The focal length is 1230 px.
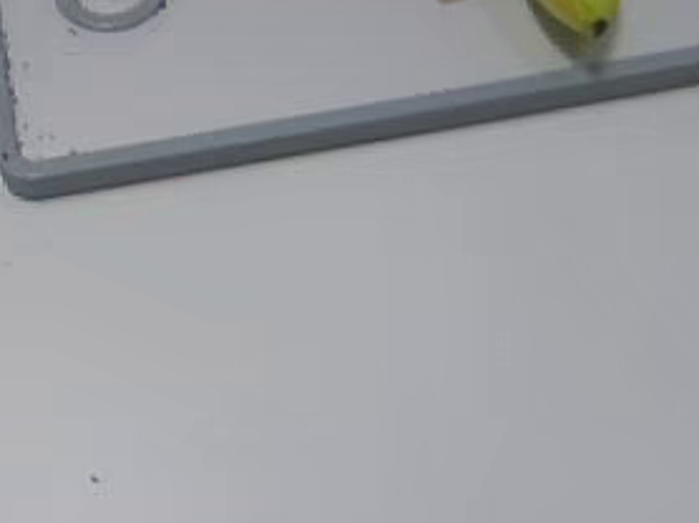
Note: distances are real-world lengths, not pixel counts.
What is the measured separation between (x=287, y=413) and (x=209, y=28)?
0.14 metres

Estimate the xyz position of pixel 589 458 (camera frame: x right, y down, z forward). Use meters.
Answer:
(0.066, 0.055, 0.350)

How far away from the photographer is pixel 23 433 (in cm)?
34.5

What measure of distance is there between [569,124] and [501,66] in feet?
0.09

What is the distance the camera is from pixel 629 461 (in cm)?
35.0

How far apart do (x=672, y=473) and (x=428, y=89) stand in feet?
0.47

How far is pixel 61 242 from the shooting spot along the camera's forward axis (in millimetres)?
380

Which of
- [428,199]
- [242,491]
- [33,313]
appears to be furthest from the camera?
[428,199]

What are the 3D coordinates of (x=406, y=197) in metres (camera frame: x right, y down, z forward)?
(0.018, -0.020, 0.395)

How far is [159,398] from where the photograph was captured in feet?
1.16

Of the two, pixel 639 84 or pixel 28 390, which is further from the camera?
pixel 639 84

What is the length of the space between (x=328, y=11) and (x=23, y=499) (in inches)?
7.61

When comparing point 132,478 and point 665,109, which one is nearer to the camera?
point 132,478

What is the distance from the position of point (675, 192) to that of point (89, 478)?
200 mm

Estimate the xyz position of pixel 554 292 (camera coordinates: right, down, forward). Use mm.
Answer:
(61, 10, 377)

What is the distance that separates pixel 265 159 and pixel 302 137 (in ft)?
0.05

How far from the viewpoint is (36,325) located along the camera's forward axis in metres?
0.36

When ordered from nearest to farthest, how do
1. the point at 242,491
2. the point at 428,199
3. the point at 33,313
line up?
the point at 242,491 → the point at 33,313 → the point at 428,199

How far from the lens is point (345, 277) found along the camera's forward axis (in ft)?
1.24

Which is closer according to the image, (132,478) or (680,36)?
(132,478)

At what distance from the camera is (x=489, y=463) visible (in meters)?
0.35

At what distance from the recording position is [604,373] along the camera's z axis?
36.3cm

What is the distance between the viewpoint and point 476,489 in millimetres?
343
